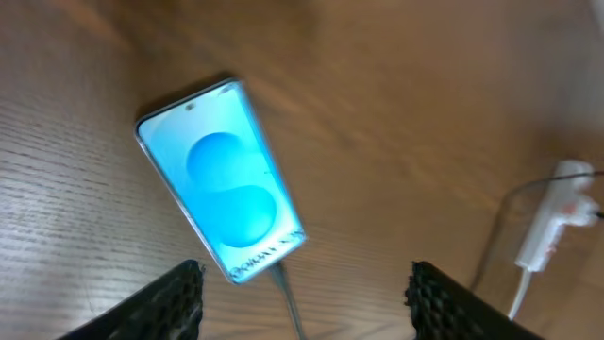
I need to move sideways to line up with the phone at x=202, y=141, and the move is seven centimetres to the left.
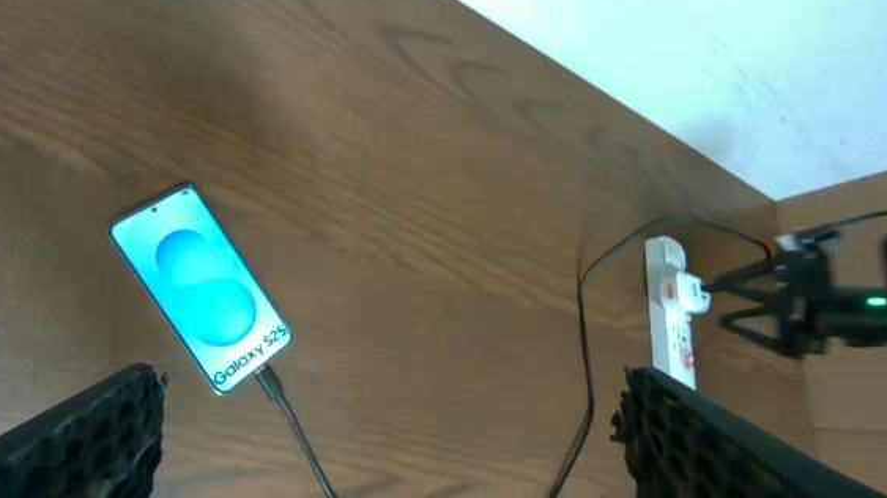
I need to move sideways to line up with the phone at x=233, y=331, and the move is twelve centimetres to the left.
